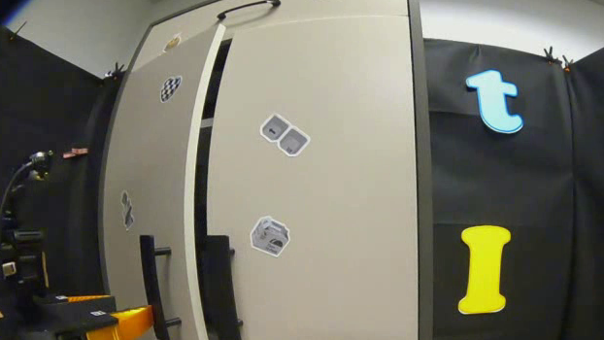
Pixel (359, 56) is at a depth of 385 millimeters.
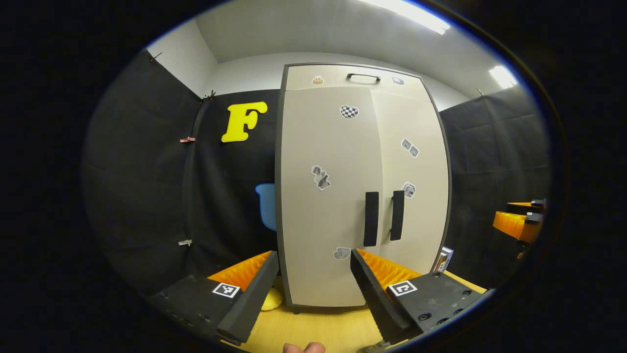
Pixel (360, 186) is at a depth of 385 millimeters.
